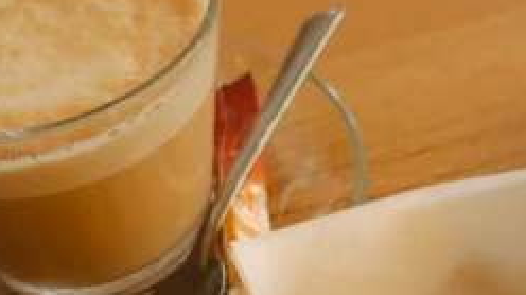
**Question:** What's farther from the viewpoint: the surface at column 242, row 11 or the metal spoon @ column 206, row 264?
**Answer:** the surface at column 242, row 11

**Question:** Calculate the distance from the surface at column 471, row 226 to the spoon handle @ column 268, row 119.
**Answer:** roughly 5.9 centimeters

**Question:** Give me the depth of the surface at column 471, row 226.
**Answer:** roughly 33.7 centimeters

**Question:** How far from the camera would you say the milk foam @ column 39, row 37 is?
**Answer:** roughly 33.3 centimeters

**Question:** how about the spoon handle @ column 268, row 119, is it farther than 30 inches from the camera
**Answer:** no

